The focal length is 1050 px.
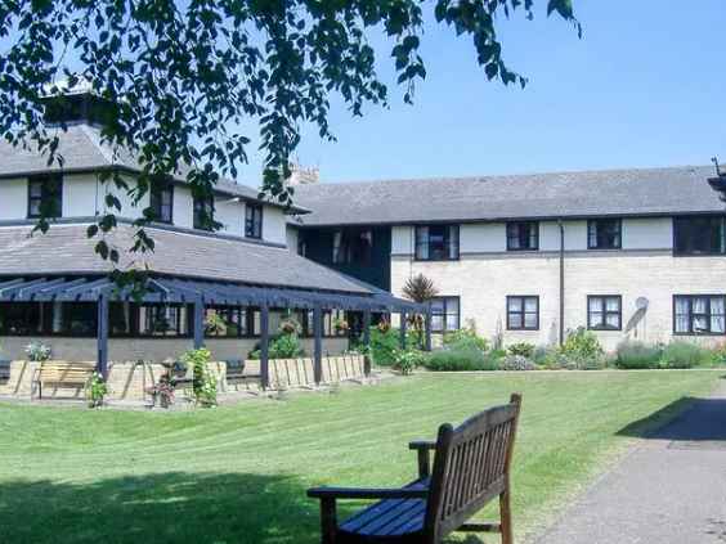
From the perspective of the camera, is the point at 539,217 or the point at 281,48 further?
the point at 539,217

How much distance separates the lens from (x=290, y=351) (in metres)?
32.0

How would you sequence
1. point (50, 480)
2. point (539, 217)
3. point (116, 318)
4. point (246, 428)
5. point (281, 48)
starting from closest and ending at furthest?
point (281, 48), point (50, 480), point (246, 428), point (116, 318), point (539, 217)

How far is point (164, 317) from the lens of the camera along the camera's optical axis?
2844cm

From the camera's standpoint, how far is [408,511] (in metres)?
6.21

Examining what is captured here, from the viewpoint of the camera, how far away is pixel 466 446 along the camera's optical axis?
5.85 metres

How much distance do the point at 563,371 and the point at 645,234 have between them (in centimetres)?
773

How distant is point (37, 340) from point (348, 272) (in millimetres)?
18118

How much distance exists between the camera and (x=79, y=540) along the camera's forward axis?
25.4 ft

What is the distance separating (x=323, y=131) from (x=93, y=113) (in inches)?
76.7

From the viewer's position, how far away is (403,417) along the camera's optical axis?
66.9ft

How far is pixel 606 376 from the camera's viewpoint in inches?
1247

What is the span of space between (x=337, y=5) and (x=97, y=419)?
15.0 m

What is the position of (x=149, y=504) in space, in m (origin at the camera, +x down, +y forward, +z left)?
(2.07, 9.24, 1.89)

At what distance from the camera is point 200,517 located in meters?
8.40

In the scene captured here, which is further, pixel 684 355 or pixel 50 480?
pixel 684 355

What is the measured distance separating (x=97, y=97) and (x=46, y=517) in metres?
3.59

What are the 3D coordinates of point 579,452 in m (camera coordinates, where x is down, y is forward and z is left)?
(1.96, 11.48, -2.36)

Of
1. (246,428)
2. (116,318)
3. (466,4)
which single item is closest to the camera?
(466,4)

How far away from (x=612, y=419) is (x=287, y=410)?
8.31 meters

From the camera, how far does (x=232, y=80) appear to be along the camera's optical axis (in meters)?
9.19

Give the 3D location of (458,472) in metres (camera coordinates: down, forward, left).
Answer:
(1.11, 5.79, -0.53)

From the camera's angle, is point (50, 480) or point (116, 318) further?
point (116, 318)
